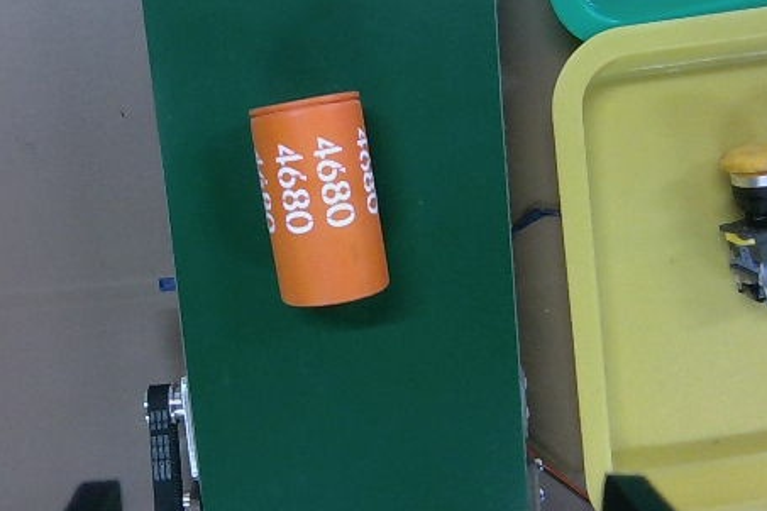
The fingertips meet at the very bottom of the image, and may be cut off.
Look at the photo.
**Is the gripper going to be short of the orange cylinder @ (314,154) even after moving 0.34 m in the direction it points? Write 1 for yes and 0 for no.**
0

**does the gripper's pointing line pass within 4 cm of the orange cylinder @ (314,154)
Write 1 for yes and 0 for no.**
0

